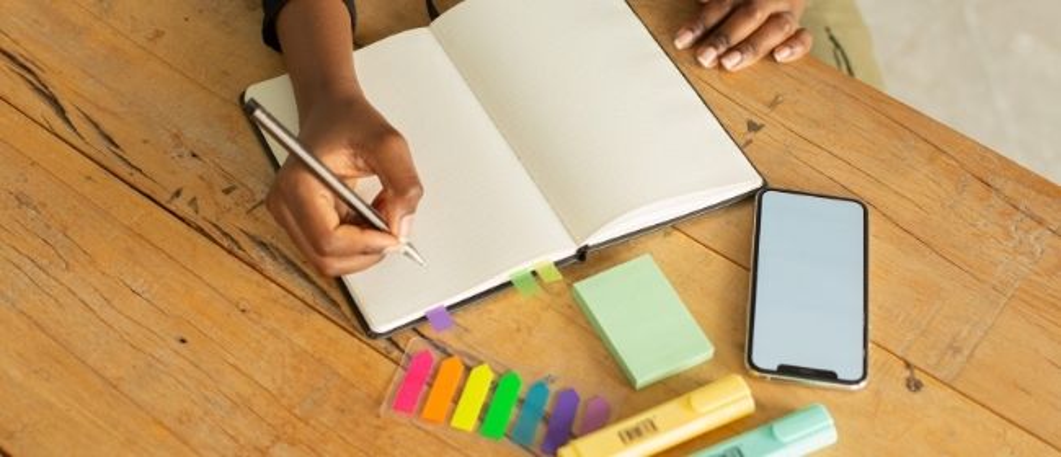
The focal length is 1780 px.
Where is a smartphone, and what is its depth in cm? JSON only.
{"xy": [808, 289], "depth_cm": 117.9}
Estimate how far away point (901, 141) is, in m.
1.272
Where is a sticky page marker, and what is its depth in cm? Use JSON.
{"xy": [501, 407], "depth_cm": 114.4}
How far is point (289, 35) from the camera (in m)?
1.276
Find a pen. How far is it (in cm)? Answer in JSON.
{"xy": [322, 172], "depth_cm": 111.4}
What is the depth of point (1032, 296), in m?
1.201
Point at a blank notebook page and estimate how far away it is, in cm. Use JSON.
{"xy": [452, 177], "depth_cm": 122.0}
